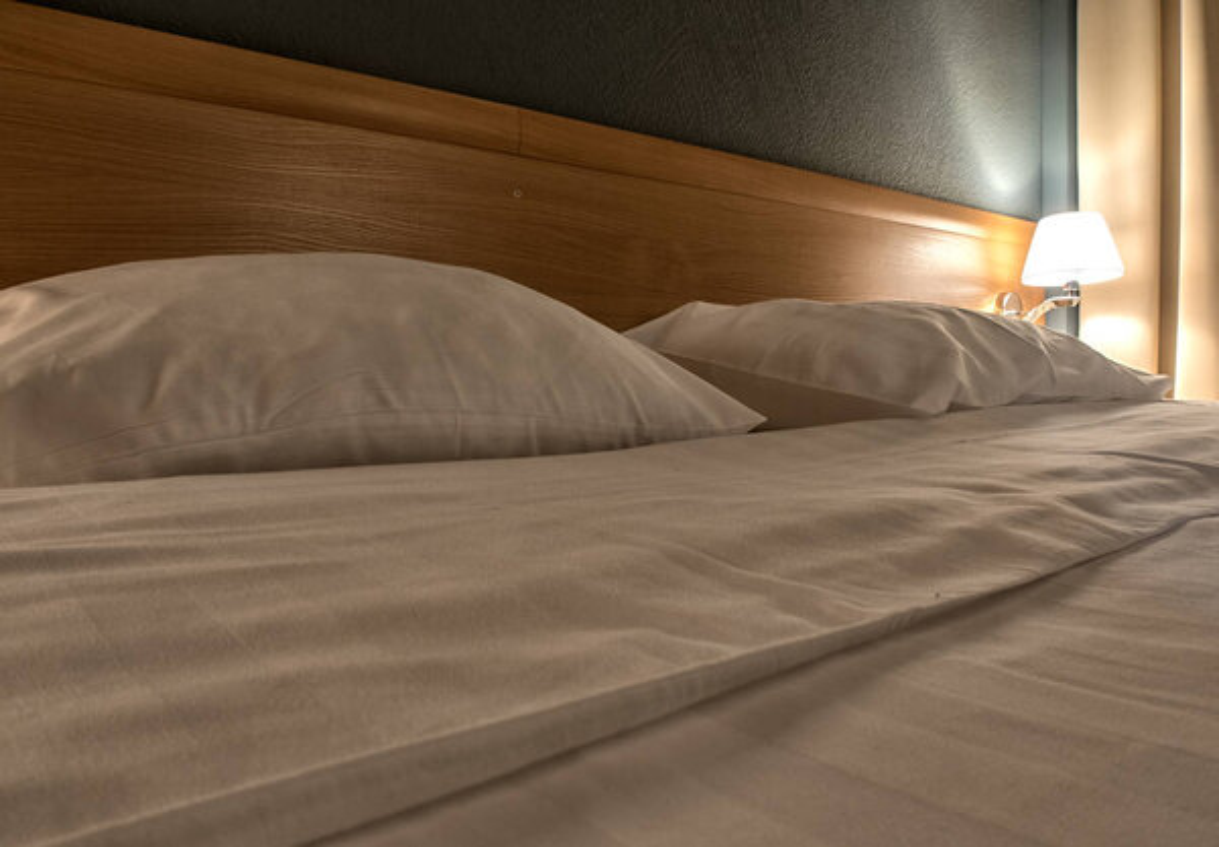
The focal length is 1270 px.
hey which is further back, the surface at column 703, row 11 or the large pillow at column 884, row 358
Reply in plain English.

Of the surface at column 703, row 11 and the large pillow at column 884, row 358, the more remote from the camera is the surface at column 703, row 11.

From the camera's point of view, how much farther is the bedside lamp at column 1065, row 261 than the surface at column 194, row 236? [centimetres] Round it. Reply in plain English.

The difference in camera distance, the bedside lamp at column 1065, row 261 minus the surface at column 194, row 236, is 86 cm.

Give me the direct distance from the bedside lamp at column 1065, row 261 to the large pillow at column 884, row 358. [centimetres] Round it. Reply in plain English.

As the crow flies, the bedside lamp at column 1065, row 261 to the large pillow at column 884, row 358 is 97 cm.

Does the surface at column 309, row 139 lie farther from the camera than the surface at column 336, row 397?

Yes

